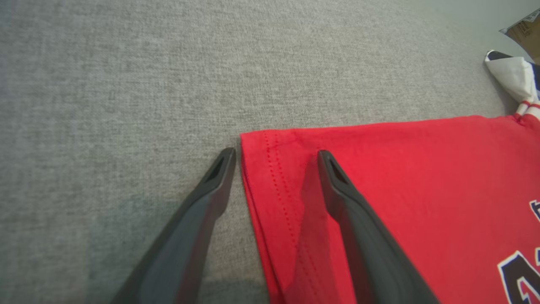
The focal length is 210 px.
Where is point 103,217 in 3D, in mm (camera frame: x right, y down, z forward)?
(-56, 25, 68)

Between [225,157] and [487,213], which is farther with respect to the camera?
[487,213]

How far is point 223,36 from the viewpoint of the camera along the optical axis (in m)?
0.11

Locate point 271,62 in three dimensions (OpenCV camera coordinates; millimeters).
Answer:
(2, -45, 111)

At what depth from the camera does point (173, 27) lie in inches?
3.92

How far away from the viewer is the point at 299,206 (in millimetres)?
94

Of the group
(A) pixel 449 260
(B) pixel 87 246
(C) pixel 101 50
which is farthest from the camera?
(A) pixel 449 260

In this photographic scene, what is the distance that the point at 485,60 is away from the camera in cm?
20.8

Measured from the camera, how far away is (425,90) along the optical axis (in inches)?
5.88

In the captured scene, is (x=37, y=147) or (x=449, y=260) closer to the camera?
(x=37, y=147)

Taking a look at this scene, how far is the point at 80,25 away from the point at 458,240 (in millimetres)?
225

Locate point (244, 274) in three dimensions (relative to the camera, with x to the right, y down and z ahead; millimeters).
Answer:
(-9, 49, 78)

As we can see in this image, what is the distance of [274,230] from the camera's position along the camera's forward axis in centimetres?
8.7

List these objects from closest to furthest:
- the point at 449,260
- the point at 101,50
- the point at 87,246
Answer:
the point at 87,246, the point at 101,50, the point at 449,260

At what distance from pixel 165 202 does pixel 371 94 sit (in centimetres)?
12.7

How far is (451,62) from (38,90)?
278 mm

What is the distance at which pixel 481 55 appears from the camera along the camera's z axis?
211mm

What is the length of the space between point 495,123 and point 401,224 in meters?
0.15

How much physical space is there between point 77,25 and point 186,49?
1.82 inches

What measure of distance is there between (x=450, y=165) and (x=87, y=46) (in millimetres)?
212

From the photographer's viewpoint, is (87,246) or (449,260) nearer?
(87,246)

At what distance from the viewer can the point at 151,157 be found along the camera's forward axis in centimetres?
7.9

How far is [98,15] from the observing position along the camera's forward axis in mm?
89
